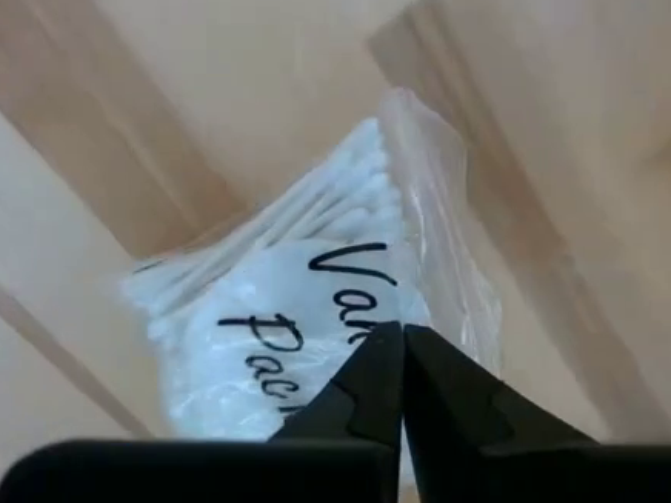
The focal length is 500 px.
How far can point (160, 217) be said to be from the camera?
14.4cm

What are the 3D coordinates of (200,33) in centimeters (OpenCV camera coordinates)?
(-3.4, -5.6, 13.0)

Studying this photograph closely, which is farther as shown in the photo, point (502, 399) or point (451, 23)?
point (451, 23)

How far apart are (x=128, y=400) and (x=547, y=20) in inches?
6.65

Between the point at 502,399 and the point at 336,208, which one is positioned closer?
the point at 502,399

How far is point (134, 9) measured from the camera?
0.127m

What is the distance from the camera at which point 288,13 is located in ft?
0.425

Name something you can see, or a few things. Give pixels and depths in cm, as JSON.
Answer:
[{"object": "white crinkly sachet", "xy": [277, 283], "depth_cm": 13.5}]

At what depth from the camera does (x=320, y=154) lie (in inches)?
5.57

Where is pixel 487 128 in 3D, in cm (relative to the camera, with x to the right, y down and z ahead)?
(4.4, -3.5, 14.2)

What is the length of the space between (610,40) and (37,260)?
0.570 ft

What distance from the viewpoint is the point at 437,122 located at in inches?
5.51

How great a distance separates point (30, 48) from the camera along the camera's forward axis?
0.128 meters

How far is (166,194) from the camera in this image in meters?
0.142

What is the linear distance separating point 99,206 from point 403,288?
0.088 m

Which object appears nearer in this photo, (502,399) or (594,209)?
(502,399)

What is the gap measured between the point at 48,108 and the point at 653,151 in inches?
6.78

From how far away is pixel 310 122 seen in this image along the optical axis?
0.138 metres
